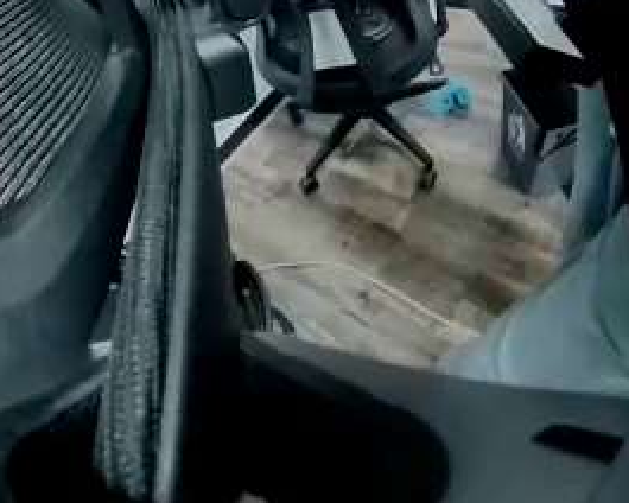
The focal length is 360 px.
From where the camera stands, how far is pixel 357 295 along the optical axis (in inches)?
42.77

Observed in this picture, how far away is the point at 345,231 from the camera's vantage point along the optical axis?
118.9cm

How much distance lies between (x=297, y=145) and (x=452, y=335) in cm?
86.2

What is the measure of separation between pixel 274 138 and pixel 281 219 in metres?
0.41

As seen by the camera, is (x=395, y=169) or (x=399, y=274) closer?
(x=399, y=274)

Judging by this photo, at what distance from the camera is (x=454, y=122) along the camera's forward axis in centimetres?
128.9

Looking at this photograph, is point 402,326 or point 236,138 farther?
point 236,138

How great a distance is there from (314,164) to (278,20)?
521 mm

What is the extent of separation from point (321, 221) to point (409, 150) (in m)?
0.36

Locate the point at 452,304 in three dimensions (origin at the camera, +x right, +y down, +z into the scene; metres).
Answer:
(0.368, 0.147, 1.020)

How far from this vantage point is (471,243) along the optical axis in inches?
42.78

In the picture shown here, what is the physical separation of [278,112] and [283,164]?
318mm

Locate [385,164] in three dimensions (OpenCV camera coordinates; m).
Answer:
(0.255, -0.291, 1.274)

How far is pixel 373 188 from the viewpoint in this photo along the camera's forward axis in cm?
123.9

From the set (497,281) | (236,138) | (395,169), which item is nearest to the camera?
(497,281)

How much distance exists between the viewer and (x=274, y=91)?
1.49 meters

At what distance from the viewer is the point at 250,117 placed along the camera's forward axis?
1.45 m

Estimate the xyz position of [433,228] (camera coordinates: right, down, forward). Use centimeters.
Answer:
(35.6, -6.0, 113.1)

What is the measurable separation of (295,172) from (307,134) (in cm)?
19.9

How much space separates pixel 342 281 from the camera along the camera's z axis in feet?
3.66

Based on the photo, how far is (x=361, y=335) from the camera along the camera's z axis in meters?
1.03

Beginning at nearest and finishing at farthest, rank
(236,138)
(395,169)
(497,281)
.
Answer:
(497,281)
(395,169)
(236,138)
